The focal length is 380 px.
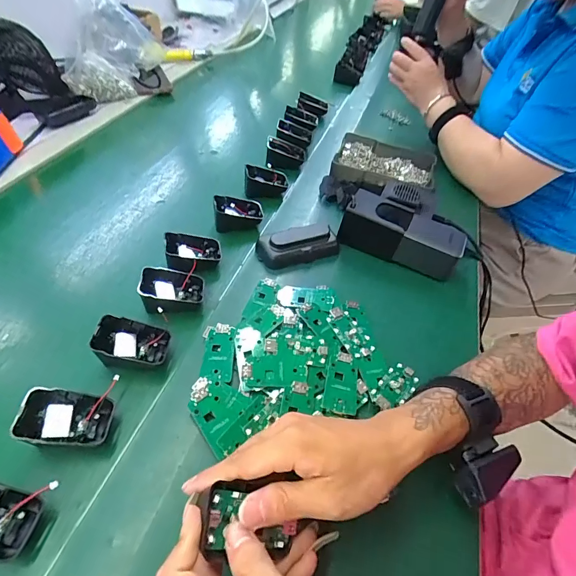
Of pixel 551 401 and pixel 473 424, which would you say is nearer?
pixel 473 424

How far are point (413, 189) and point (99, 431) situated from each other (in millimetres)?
484

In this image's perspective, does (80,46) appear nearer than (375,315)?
No

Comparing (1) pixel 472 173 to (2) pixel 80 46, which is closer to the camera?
(1) pixel 472 173

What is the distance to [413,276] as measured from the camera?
505 mm

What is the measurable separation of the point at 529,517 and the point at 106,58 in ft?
3.340

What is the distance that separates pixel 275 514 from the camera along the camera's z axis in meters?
0.239

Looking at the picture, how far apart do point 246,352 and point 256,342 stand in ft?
0.050

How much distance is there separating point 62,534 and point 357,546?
23.1 centimetres

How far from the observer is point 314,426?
0.267m

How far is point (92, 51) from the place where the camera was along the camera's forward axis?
2.527 ft

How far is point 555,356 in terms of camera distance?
33.4 centimetres

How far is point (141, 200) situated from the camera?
0.576 metres

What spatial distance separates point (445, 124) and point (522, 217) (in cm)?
21.9

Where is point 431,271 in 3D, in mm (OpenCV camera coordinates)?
(186, -21, 489)

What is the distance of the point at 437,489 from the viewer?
1.045 feet

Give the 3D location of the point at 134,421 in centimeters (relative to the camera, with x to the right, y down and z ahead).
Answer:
(-14.2, 12.4, 35.0)

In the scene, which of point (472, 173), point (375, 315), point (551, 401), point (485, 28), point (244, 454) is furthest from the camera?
point (485, 28)

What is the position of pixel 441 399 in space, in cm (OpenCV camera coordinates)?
(12.5, 9.0, 30.6)

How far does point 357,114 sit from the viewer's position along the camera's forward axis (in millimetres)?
835

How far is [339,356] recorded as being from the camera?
15.23 inches

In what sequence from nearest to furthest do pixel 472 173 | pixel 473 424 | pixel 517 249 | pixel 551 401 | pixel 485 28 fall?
pixel 473 424 < pixel 551 401 < pixel 472 173 < pixel 517 249 < pixel 485 28

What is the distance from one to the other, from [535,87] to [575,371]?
0.486 metres
